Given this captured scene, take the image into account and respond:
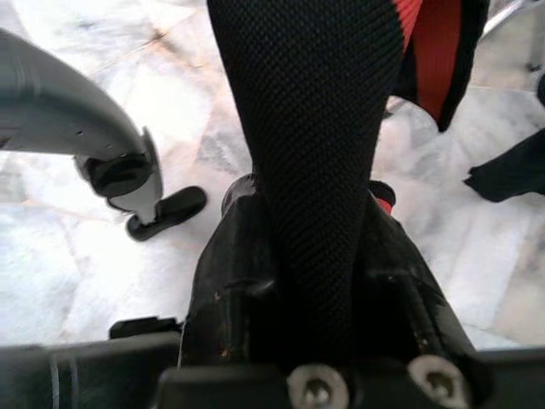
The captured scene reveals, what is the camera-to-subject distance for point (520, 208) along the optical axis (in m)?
0.825

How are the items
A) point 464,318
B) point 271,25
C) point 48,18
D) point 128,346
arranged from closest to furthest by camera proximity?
point 271,25, point 128,346, point 464,318, point 48,18

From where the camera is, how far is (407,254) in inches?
2.44

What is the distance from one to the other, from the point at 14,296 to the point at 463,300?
3.308 ft

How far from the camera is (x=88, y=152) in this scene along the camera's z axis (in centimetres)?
38.1

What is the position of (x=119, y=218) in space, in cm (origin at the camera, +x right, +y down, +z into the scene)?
(-35.8, 4.8, 79.6)

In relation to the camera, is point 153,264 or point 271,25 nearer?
point 271,25

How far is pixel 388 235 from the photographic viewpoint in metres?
0.064

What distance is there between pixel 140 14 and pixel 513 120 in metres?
1.059

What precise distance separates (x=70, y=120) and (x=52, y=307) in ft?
2.057

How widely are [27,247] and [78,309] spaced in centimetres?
20.3

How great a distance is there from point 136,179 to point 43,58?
0.656 feet

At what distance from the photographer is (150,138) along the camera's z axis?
0.467 metres

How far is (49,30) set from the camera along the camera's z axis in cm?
95.7

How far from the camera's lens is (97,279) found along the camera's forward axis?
768mm

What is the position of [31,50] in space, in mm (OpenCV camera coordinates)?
(-198, -120, 279)

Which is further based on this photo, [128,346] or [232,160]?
[232,160]

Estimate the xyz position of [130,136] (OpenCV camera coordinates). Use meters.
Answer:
(-0.173, -0.074, 0.414)

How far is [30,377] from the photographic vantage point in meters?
0.213

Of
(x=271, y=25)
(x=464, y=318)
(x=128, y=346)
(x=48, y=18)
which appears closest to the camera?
(x=271, y=25)

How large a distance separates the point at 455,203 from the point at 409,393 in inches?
34.39

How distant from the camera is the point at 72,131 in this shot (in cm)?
33.1

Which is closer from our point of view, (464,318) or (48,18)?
(464,318)
